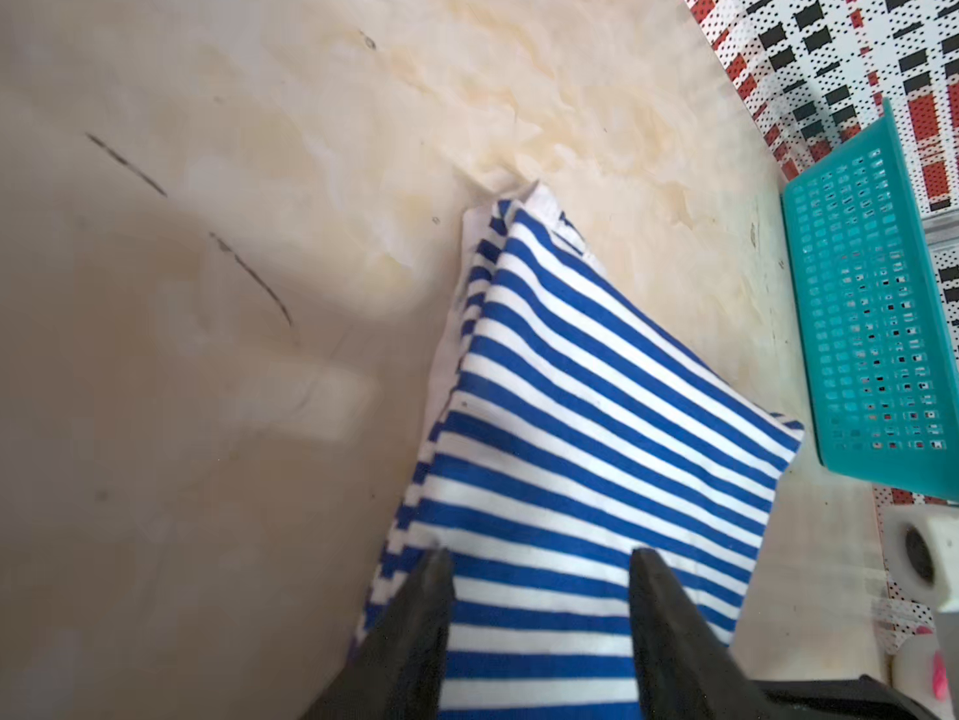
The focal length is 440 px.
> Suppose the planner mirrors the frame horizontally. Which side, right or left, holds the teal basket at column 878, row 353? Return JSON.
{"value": "left"}
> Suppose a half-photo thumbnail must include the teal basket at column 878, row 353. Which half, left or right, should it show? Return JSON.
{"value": "right"}
